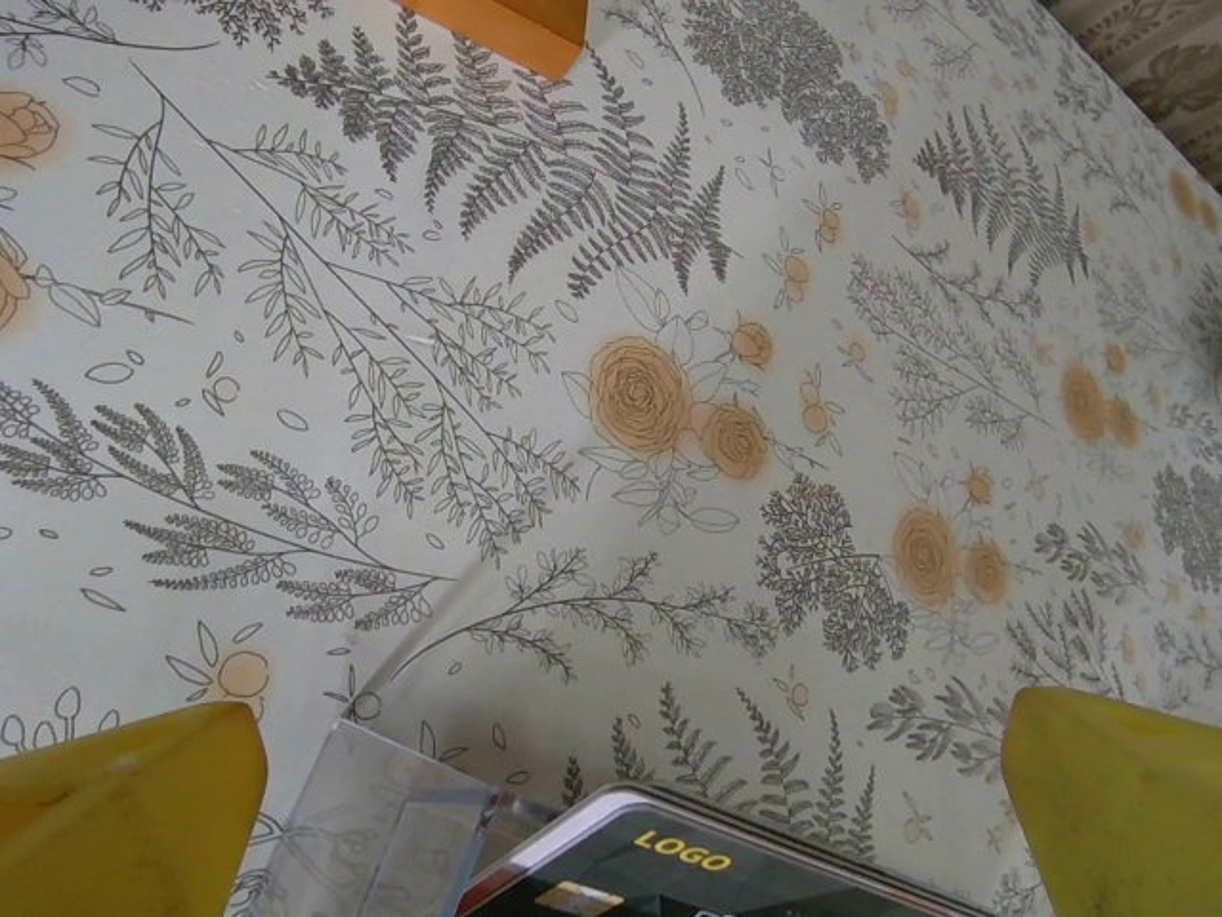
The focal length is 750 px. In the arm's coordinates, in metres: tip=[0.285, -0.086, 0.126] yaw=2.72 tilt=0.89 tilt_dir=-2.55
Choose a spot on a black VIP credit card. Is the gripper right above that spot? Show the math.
Black VIP credit card: at (646, 864)
Spot straight below the gripper: (384, 700)
Gap right in the picture ~ 0.009 m
Gap up in the picture ~ -0.019 m
Picture right, in the arm's axes = (cos(yaw), sin(yaw)) = (cos(2.72), sin(2.72)) = (-0.912, 0.409)
Picture up, in the arm's axes = (-sin(yaw), cos(yaw)) = (-0.409, -0.912)
Move = gap right * picture right + gap up * picture up = 0.009 * (-0.912, 0.409) + (-0.019) * (-0.409, -0.912) = (0.000, 0.021) m
New position = tip + move = (0.285, -0.086) + (0.000, 0.021) = (0.285, -0.065) m
Distance to move = sqrt(0.000**2 + 0.021**2) = 0.021 m
Lined up (within 0.02 m)? 0.021 >= 0.02, so no
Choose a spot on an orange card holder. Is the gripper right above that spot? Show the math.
Orange card holder: at (537, 33)
Spot straight below the gripper: (384, 700)
Gap right in the picture ~ 0.027 m
Gap up in the picture ~ 0.199 m
Picture right, in the arm's axes = (cos(yaw), sin(yaw)) = (cos(2.72), sin(2.72)) = (-0.912, 0.409)
Picture up, in the arm's axes = (-sin(yaw), cos(yaw)) = (-0.409, -0.912)
Move = gap right * picture right + gap up * picture up = 0.027 * (-0.912, 0.409) + 0.199 * (-0.409, -0.912) = (-0.106, -0.170) m
New position = tip + move = (0.285, -0.086) + (-0.106, -0.170) = (0.179, -0.256) m
Distance to move = sqrt((-0.106)**2 + (-0.170)**2) = 0.200 m
Lined up (within 0.02 m)? 0.200 >= 0.02, so no
